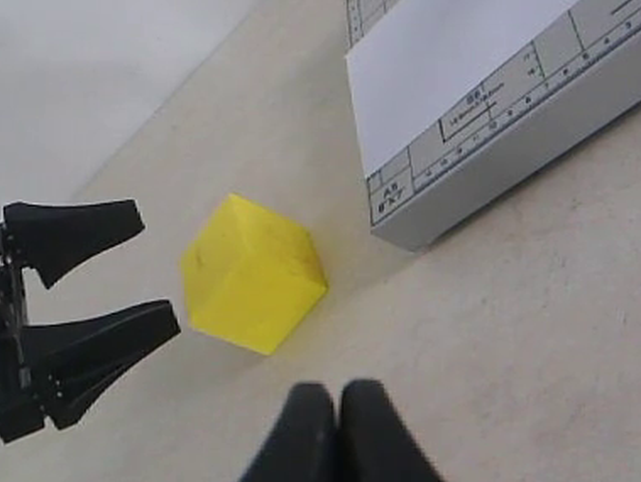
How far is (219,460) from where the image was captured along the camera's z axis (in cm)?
52.0

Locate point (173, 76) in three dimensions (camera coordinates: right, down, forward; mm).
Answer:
(-143, -160, 811)

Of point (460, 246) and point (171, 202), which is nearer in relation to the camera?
point (460, 246)

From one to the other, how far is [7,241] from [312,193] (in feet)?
0.619

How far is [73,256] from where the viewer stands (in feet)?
1.655

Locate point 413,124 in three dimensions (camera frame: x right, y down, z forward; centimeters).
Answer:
(4.7, -5.9, 42.0)

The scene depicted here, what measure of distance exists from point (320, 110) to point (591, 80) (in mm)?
270

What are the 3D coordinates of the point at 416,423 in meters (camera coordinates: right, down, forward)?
(0.046, 0.086, 0.397)

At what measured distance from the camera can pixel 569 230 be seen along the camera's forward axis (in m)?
0.366

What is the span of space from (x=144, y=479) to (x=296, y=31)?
0.357m

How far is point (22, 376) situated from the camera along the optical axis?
0.409m

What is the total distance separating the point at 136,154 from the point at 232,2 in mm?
201

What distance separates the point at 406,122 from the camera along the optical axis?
0.426 meters

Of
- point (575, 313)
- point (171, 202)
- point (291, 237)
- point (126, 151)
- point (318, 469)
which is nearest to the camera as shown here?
point (318, 469)

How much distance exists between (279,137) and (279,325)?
0.566 feet

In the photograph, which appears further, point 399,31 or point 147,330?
point 399,31

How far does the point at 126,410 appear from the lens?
0.652m

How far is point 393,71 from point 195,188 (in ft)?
0.969

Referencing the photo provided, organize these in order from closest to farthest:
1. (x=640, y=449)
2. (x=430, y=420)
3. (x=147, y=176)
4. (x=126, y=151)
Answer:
(x=640, y=449) < (x=430, y=420) < (x=147, y=176) < (x=126, y=151)

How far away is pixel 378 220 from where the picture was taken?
41.5cm

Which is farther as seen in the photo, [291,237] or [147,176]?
[147,176]

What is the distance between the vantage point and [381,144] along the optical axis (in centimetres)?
43.7

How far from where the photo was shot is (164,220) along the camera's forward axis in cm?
73.1
